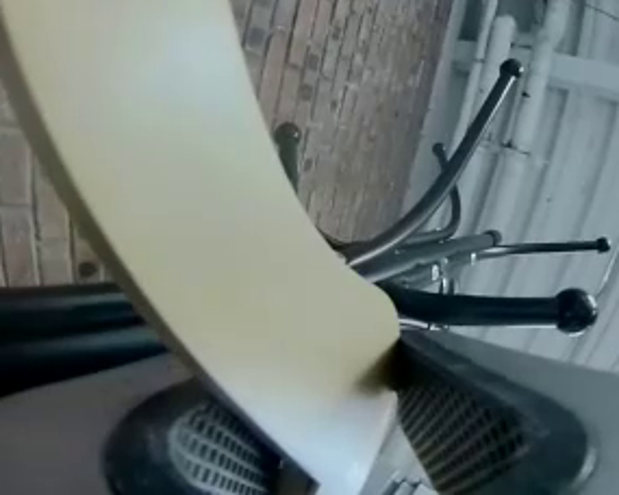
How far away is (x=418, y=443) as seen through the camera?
0.101m

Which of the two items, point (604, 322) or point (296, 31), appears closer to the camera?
point (296, 31)

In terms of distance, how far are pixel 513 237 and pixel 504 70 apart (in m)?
1.537

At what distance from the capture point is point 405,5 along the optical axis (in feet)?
2.858

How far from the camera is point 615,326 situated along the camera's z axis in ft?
4.077

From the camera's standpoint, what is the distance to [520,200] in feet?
4.727

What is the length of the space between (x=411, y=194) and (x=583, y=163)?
858mm

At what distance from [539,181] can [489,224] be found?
0.492m

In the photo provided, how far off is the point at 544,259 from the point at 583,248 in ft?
4.444

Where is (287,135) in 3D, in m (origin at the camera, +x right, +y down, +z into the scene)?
(-0.019, -0.089, 0.251)

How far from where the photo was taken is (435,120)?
1340mm

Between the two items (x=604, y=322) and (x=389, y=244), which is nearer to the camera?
(x=389, y=244)

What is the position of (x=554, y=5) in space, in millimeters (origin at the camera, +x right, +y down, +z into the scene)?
(964, -907, 831)

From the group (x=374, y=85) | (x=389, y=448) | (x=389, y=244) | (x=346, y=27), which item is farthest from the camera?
(x=389, y=448)

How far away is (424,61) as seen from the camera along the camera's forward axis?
3.658 feet

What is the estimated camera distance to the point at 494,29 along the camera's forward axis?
3.107 ft

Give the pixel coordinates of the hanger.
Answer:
[148,111]

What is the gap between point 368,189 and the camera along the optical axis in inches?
46.81
